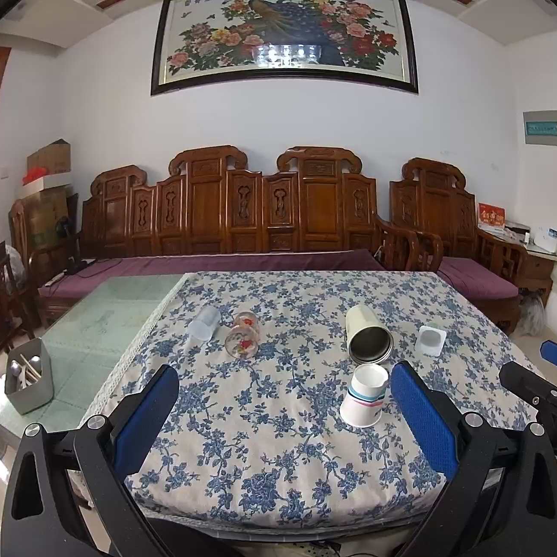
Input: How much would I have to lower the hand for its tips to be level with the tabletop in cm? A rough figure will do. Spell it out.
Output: twenty-six centimetres
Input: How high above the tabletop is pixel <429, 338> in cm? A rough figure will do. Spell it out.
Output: three centimetres
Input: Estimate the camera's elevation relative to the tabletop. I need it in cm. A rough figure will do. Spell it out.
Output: thirty-five centimetres
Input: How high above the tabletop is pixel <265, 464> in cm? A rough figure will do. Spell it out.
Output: zero centimetres
